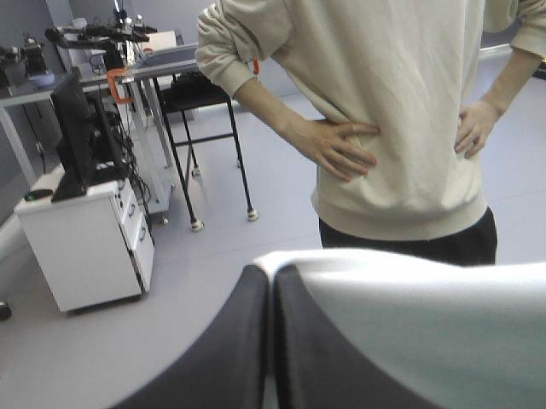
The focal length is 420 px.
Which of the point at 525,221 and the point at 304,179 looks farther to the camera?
the point at 304,179

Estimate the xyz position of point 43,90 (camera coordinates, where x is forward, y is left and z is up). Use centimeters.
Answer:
(236.9, 125.8, 51.8)

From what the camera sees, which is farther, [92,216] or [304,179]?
[304,179]

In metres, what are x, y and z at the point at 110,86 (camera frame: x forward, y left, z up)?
(2.165, 0.810, 0.497)

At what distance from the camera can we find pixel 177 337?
6.478 feet

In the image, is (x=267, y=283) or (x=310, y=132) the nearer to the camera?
(x=267, y=283)

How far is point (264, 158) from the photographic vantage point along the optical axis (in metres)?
3.991

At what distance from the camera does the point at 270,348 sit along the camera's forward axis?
0.106 meters

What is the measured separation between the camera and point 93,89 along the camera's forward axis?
2.227 metres

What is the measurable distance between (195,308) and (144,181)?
1210mm

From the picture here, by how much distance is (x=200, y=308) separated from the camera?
214.7 centimetres

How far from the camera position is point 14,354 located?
2.034 metres

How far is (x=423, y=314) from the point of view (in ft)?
0.437

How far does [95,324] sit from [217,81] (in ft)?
5.757

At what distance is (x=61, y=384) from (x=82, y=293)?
0.457 metres

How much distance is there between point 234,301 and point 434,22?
2.349 ft

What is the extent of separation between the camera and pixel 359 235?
2.860ft
